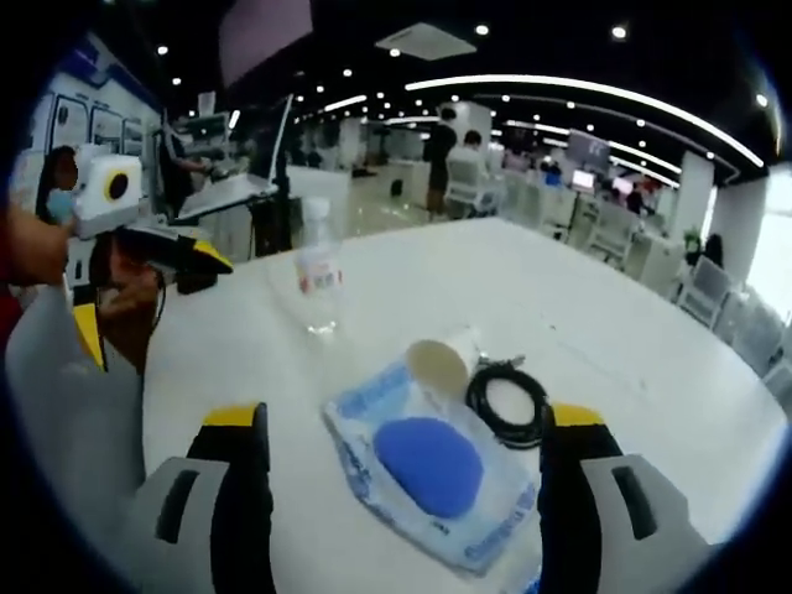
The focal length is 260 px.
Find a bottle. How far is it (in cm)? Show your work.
Location: (319, 277)
Opposite edges: (297, 267), (338, 264)
Apparent size = √((338 - 297)² + (267 - 264)²) = 41 px
True size ≈ 5.0 cm
Distance from the camera = focal length · true size / apparent size = 260 · 5.0 / 41 = 31.7 cm
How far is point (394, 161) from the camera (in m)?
4.875
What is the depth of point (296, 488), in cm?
16.6
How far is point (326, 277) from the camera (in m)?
0.304
